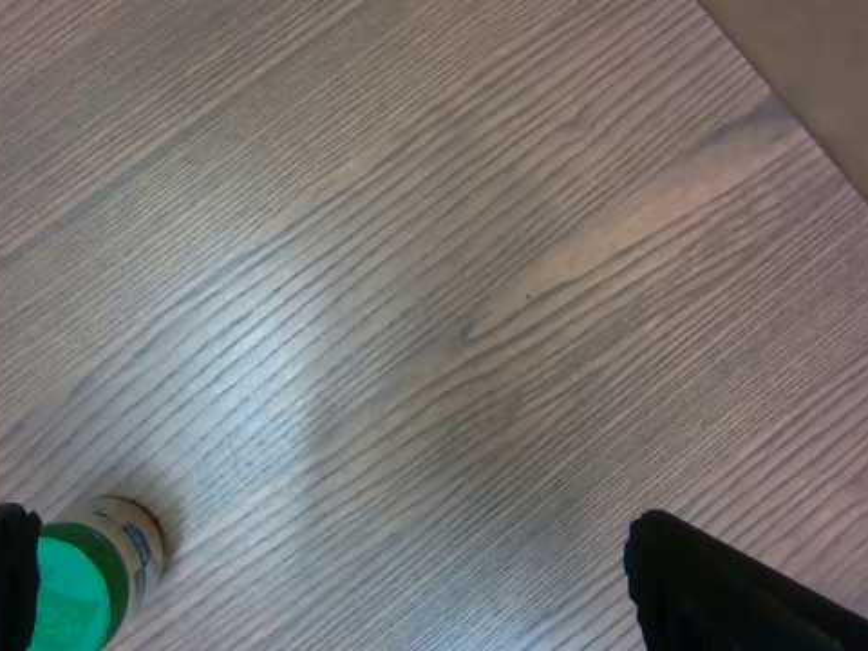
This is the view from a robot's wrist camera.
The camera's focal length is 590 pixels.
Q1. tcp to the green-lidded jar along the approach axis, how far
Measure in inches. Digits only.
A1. 5

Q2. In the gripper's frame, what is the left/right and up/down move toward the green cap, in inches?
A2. 5 left, 6 down

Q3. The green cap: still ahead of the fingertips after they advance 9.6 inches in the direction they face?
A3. No

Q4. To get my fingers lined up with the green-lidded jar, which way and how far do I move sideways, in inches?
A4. 5 left

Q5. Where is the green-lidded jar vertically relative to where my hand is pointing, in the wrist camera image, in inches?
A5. 6 down

